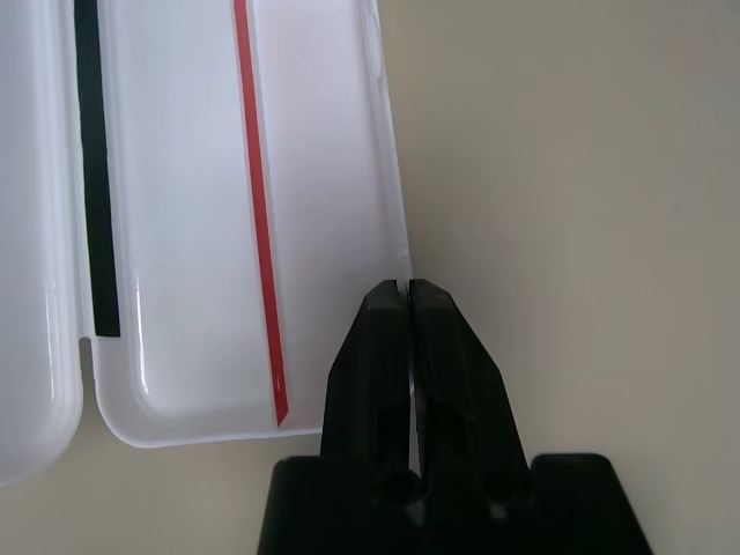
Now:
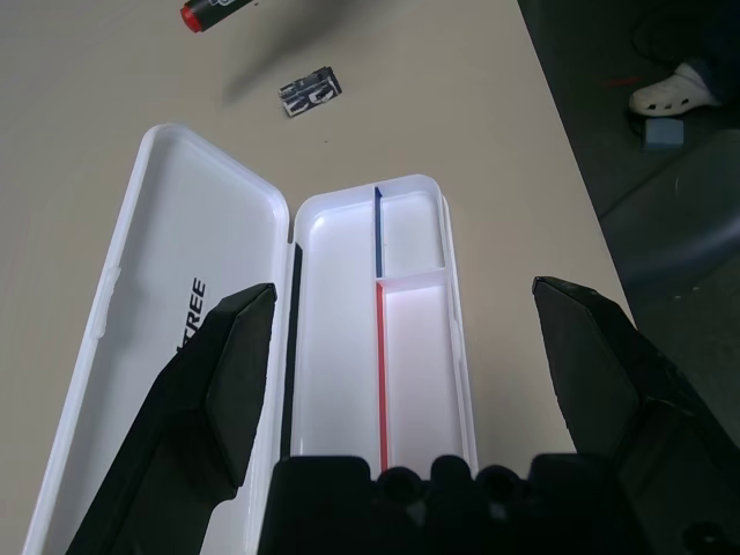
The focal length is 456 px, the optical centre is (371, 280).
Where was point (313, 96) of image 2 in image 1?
out of view
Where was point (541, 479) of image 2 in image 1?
on the gripper
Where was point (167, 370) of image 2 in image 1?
on the gripper
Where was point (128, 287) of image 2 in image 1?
out of view
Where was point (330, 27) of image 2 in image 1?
out of view
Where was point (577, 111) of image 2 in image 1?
out of view
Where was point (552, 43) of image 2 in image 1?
out of view
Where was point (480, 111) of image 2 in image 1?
out of view
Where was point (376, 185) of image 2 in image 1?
out of view
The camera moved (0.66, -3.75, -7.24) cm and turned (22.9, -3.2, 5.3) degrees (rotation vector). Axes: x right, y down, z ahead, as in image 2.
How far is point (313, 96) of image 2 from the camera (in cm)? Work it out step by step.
Same point in image 1: out of view, so can't triangulate
Depth by eye ≈ 32.3 cm
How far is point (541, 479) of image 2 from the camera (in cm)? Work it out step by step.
Same point in image 1: it moves with the camera, so can't triangulate
Depth by eye ≈ 5.9 cm
